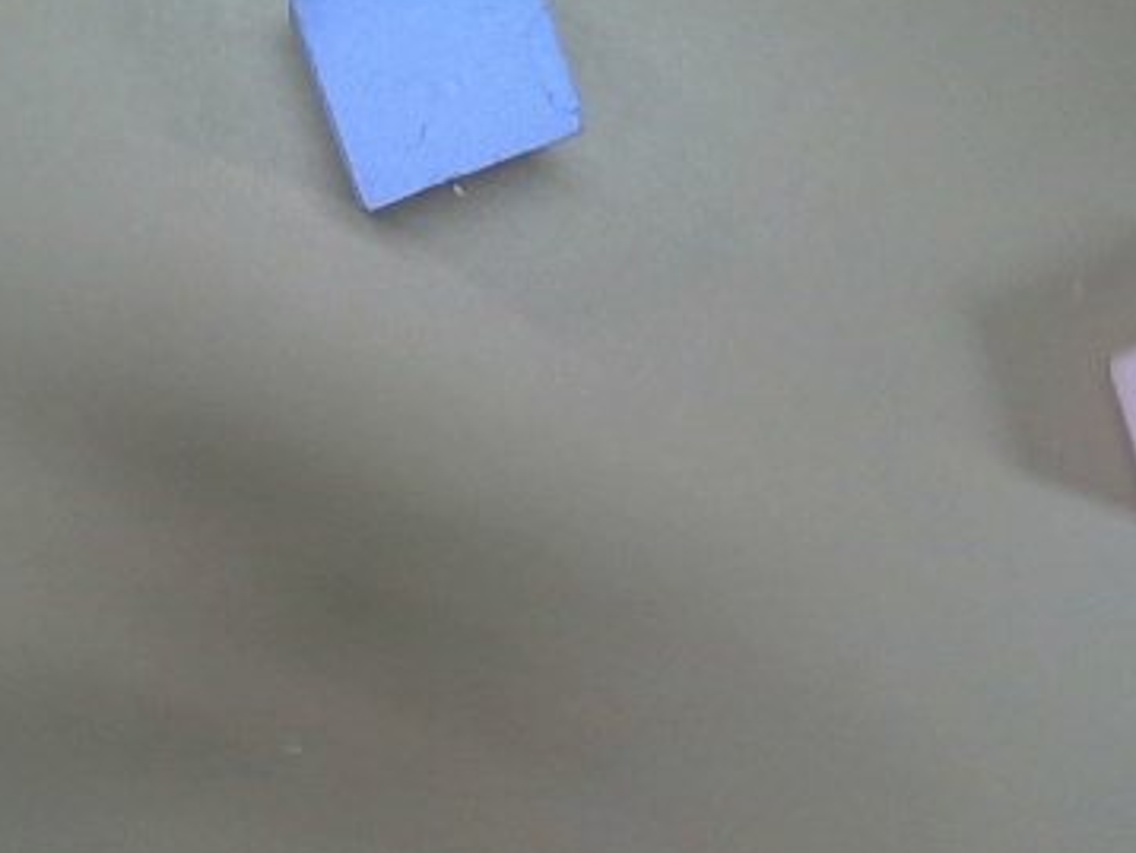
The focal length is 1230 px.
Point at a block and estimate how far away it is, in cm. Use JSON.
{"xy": [429, 39], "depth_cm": 29.6}
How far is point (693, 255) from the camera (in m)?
0.373
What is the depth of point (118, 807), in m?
0.411
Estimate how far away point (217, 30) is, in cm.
35.3
